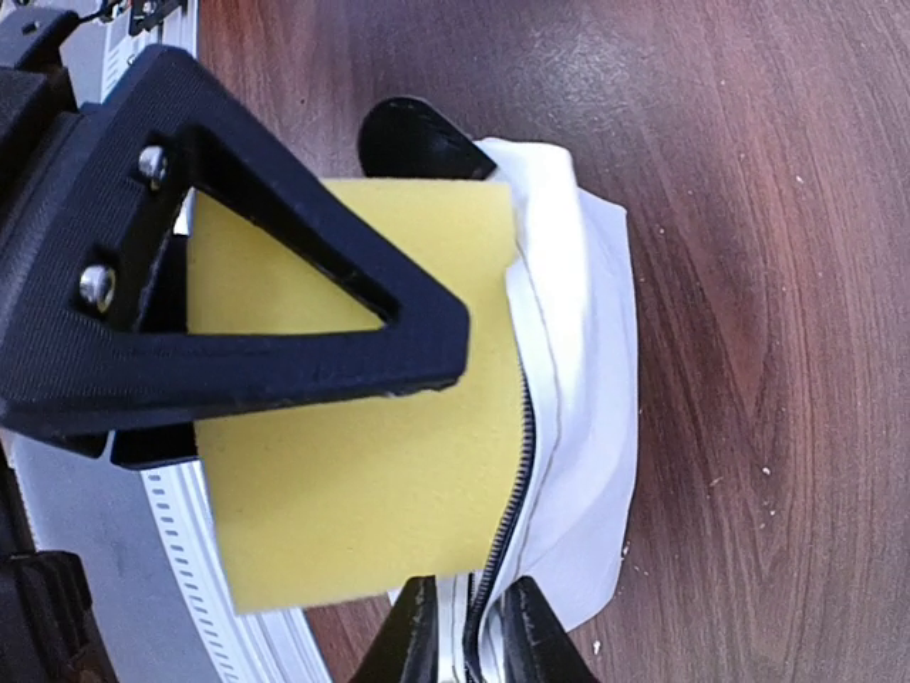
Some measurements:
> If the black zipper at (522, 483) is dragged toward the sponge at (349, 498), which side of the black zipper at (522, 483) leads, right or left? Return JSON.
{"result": "left"}
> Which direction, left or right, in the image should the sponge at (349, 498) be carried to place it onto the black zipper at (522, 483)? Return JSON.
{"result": "right"}
